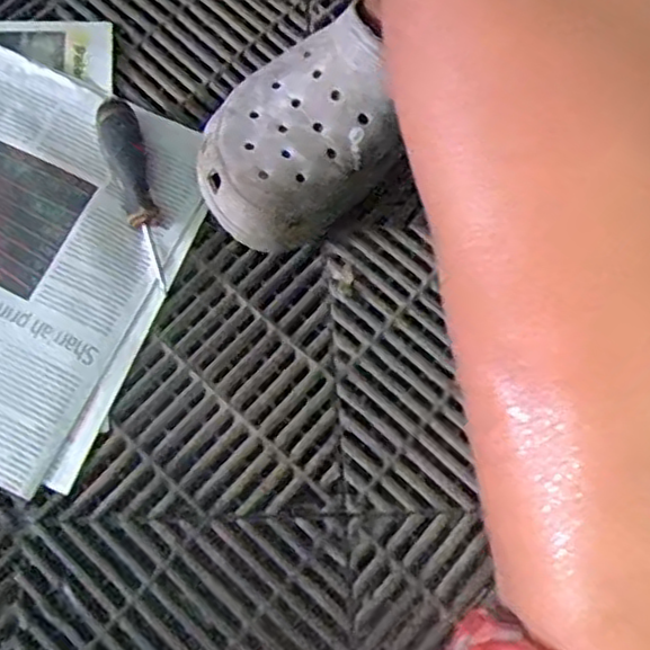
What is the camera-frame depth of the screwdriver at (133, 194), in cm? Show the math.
Edges: (109, 97), (164, 292)
True size across the view ≈ 14.3 cm
Apparent size = √((164 - 109)² + (292 - 97)²) = 203 px
Focal length ≈ 770 px
Distance from the camera = focal length × true size / apparent size = 770 × 14.3 / 203 = 54.2 cm
